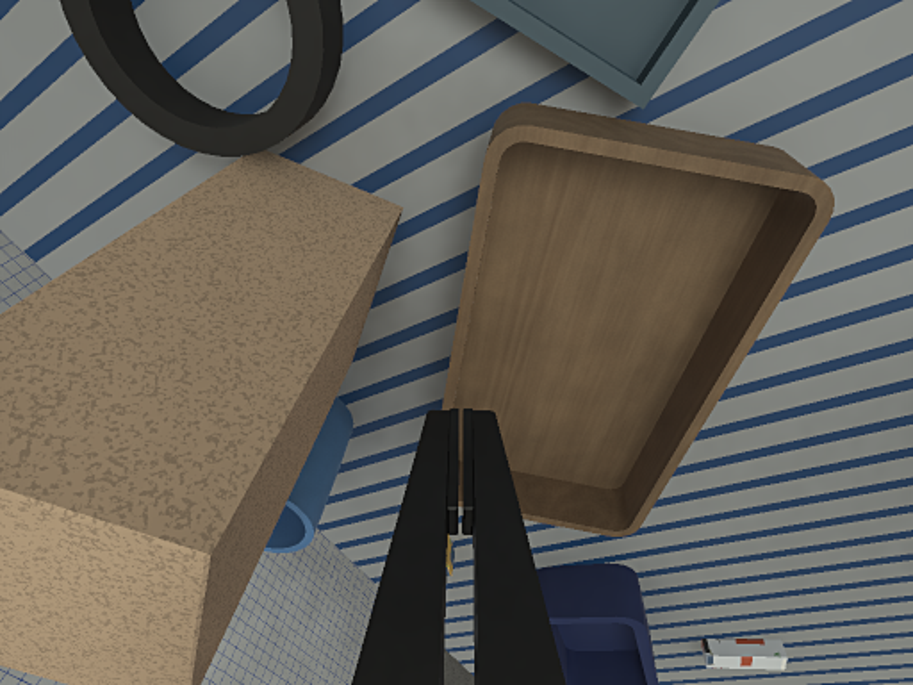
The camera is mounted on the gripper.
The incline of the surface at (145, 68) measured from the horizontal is 90 deg.
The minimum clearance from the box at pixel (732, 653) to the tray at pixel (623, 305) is 21.2 cm.
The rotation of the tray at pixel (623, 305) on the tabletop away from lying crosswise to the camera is 82 deg.
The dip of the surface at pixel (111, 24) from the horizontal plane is 90 deg.
